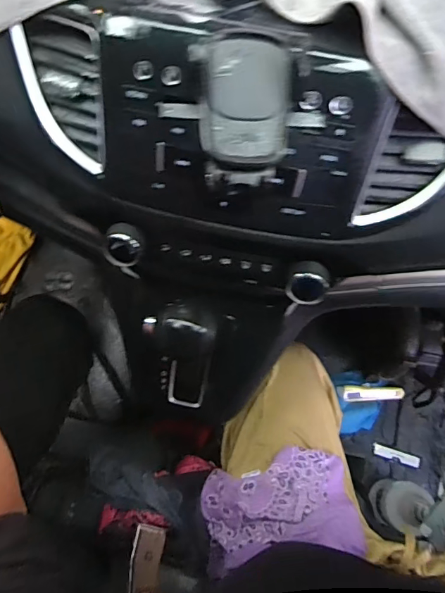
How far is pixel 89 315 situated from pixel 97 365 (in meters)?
0.115

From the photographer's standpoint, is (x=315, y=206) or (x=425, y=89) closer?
(x=425, y=89)

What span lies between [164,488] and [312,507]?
1.144ft

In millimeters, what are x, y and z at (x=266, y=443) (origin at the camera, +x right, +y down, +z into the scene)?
(59, 197, 595)

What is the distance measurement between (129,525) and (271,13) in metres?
0.803

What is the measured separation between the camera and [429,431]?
96.0 cm

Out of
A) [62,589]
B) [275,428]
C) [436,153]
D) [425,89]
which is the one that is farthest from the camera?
[62,589]

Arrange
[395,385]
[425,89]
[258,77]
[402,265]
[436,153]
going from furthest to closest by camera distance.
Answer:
[395,385] → [402,265] → [436,153] → [425,89] → [258,77]

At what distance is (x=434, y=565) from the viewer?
1.800 ft

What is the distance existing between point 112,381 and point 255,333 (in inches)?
22.94

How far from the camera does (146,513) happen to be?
780 millimetres

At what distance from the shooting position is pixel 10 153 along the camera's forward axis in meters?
0.447

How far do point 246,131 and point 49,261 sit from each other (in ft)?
2.972

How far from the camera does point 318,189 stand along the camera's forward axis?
1.241 feet

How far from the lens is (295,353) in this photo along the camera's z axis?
0.667 meters

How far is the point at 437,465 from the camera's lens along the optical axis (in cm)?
94.3

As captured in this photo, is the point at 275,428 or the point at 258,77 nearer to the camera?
the point at 258,77

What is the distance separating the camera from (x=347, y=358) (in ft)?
3.344

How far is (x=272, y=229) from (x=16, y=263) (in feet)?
2.682

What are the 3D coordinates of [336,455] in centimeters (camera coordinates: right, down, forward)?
(16.1, 22.3, 62.4)

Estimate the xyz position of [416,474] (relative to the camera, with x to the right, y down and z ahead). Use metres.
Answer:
(0.406, 0.372, 0.929)

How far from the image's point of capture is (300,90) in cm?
33.5
